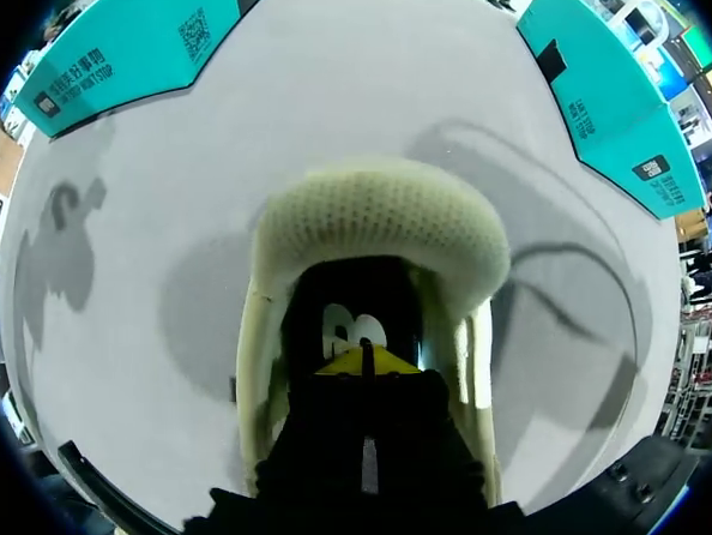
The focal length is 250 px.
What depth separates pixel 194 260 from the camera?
0.138 meters

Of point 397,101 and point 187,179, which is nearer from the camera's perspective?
point 187,179

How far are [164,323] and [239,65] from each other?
22.0 cm

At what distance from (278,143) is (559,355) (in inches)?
10.82

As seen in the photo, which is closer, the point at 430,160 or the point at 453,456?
the point at 453,456

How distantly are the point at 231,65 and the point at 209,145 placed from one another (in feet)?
0.315

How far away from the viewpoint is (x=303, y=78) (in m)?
0.159

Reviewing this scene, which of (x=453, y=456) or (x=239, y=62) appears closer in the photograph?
(x=453, y=456)

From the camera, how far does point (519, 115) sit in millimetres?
176

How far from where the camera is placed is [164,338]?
0.130m

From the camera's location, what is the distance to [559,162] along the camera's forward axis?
0.175 metres

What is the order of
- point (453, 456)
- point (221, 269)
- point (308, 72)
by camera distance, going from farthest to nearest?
point (308, 72), point (221, 269), point (453, 456)

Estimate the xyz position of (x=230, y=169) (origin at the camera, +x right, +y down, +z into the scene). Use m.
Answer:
(-0.085, -0.064, 0.147)

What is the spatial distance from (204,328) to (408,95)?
0.728ft

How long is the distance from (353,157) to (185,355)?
171 mm

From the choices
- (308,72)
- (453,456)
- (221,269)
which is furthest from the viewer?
(308,72)

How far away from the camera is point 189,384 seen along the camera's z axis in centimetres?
12.8

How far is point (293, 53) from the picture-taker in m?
0.162

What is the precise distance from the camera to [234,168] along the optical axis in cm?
14.7

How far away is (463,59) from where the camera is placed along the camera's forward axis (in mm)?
179

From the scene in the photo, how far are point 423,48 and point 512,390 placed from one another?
31.6cm

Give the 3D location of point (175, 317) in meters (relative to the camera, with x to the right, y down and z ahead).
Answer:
(-0.118, 0.034, 0.133)

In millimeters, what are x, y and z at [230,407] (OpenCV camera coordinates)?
(-80, 89, 130)
